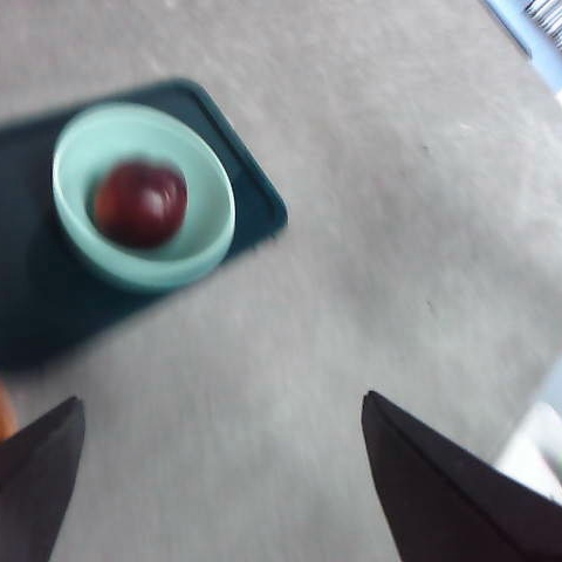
Prompt: From the tips of the fingers, how far is it to the bowl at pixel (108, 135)?
Response: The fingertips are 29.2 centimetres from the bowl.

